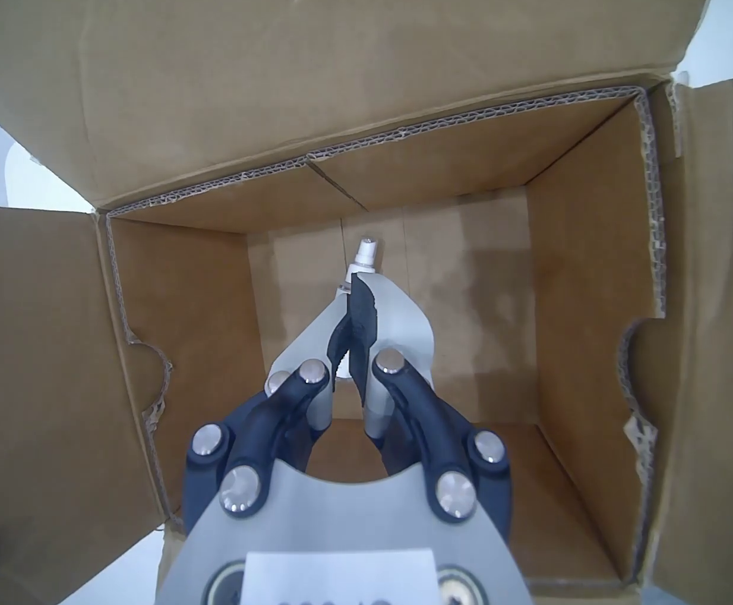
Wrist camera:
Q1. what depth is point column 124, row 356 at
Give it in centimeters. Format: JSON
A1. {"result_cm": 17.8}

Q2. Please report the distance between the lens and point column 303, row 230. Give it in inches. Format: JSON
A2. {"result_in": 11.9}

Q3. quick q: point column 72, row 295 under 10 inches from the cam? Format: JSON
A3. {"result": true}

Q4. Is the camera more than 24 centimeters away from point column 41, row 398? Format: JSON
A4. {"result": false}

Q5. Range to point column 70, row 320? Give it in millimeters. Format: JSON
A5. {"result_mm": 151}

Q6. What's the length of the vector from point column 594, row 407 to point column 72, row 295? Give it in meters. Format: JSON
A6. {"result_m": 0.322}

